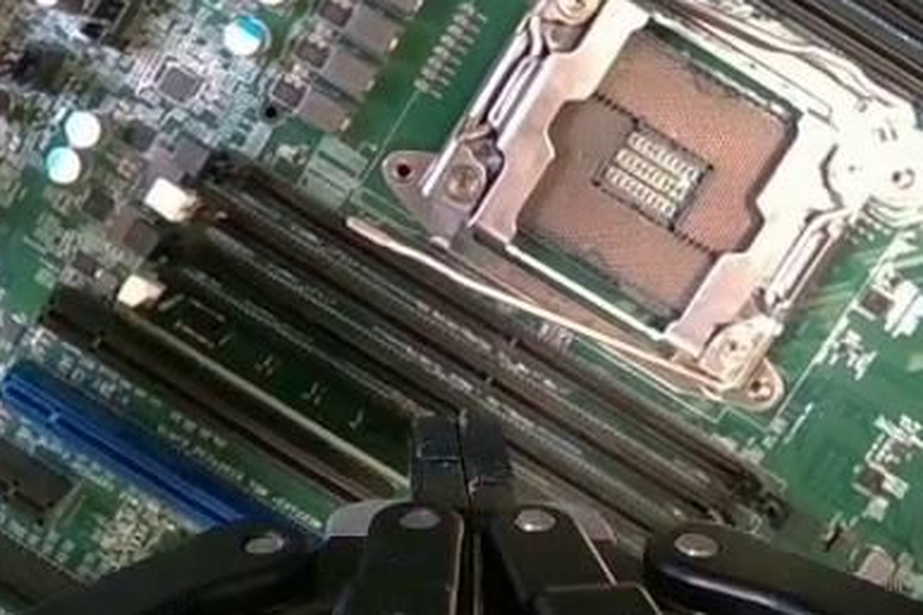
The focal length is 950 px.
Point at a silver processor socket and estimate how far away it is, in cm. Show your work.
Pixel: (653, 180)
Opposite edges: (577, 330), (740, 10)
Size in the image = √((740 - 577)² + (330 - 10)²) = 359 px
Real size ≈ 7.7 cm
Distance = focal length · real size / size in the image = 950 · 7.7 / 359 = 20.4 cm
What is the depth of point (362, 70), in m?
0.203
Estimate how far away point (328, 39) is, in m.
0.209
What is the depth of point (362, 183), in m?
0.211
